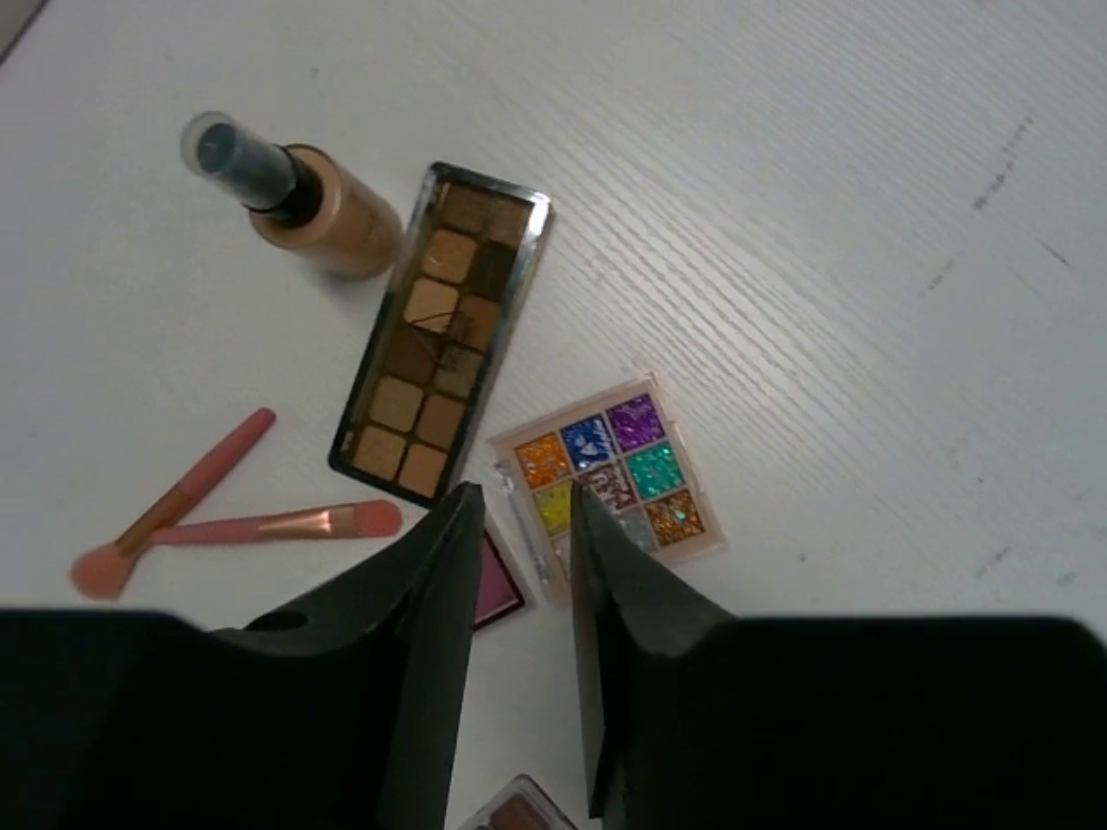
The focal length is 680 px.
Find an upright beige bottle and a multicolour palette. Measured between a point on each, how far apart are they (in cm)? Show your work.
Upright beige bottle: at (320, 208), depth ≈ 22.6 cm
Multicolour palette: at (604, 471), depth ≈ 25.7 cm
Difference in the image plane ≈ 13.3 cm
Depth difference = 25.7 - 22.6 = 3.1 cm
Straight-line distance = √(difference in the image plane² + depth difference²) = √(13.3² + 3.1²) = 13.7 cm
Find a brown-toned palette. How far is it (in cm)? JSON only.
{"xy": [440, 331], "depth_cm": 26.8}
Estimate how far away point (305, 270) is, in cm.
28.4
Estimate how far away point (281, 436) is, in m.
0.285
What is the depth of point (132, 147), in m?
0.298
